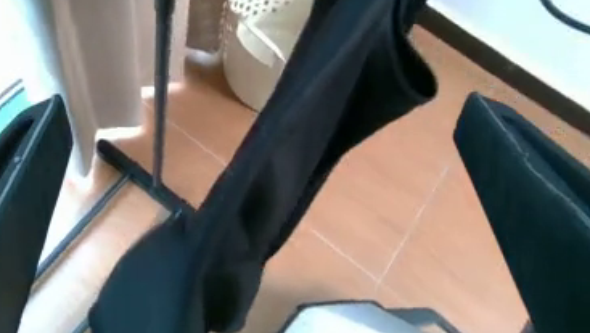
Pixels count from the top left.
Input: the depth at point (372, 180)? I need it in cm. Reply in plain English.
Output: The distance between the lens and point (372, 180) is 148.6 cm.
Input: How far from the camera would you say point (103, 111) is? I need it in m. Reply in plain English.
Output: In camera coordinates, point (103, 111) has a depth of 1.204 m.
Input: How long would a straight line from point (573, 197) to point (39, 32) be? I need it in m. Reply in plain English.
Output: In the real scene, point (573, 197) and point (39, 32) are separated by 0.763 m, point to point.
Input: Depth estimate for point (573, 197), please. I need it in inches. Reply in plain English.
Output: The depth of point (573, 197) is 4.5 in.
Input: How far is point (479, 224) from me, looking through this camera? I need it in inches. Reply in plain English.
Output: Along the camera's viewing axis, point (479, 224) is 59.1 in out.
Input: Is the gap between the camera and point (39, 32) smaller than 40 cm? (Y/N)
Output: N
